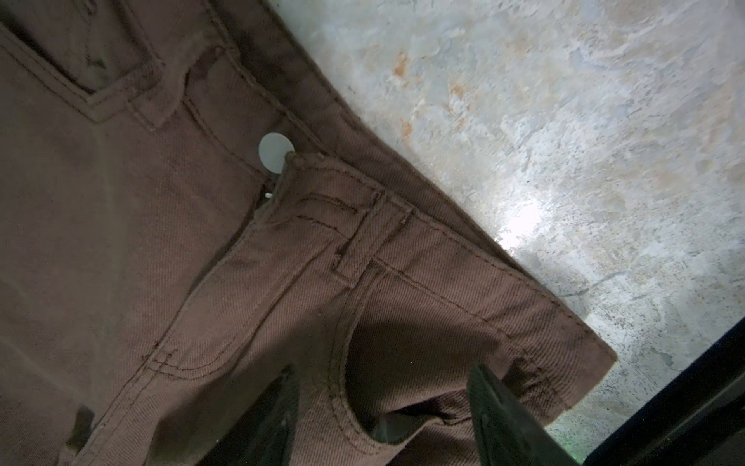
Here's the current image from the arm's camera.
Operator: If the gripper sweeps from the far left of the camera view to the far right, does it pass the pale round button at (x=275, y=144) before or after passing its current position?
[A] before [B] after
Robot: [A] before
Operator: Suppose the pale round button at (x=275, y=144) was the goal and the gripper had been traveling to the left as the camera sees it. Has it stopped short or overshot?
[A] stopped short [B] overshot
Robot: [A] stopped short
